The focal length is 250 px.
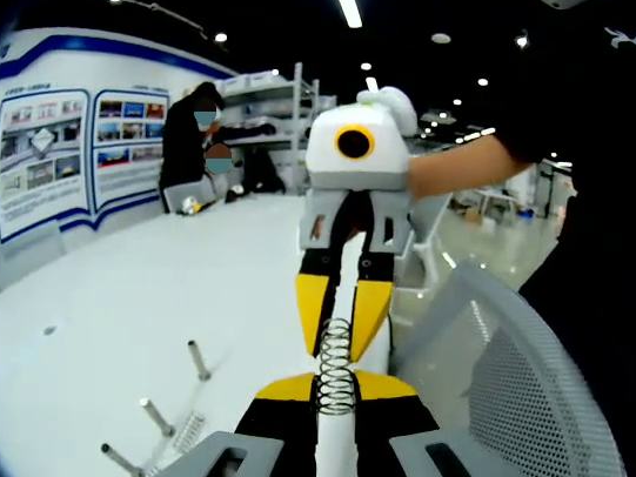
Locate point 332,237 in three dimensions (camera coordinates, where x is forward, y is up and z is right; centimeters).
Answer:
(17.1, 0.0, 1.0)

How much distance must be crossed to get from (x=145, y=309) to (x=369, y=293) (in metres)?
0.444

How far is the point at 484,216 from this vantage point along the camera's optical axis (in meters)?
4.223

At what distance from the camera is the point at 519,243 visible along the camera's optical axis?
118.84 inches

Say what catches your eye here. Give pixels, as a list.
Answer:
- spring [335, 375]

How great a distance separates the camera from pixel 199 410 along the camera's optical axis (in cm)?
20.4

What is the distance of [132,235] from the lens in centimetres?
83.9

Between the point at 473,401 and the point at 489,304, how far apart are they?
3.71 inches

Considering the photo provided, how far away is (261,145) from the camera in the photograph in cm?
249.5

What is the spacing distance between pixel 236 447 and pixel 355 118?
179mm

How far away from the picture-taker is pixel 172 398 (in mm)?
211

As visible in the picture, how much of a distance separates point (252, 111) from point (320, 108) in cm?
109.4

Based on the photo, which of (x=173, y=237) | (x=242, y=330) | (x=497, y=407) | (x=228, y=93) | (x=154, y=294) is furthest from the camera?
(x=228, y=93)

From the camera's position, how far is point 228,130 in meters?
2.354

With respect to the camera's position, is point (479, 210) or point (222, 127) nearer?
point (222, 127)

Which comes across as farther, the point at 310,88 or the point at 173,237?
the point at 310,88

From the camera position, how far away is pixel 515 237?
332.4 centimetres

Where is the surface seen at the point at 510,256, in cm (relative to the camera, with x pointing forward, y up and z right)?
(257.7, -19.0, 254.7)
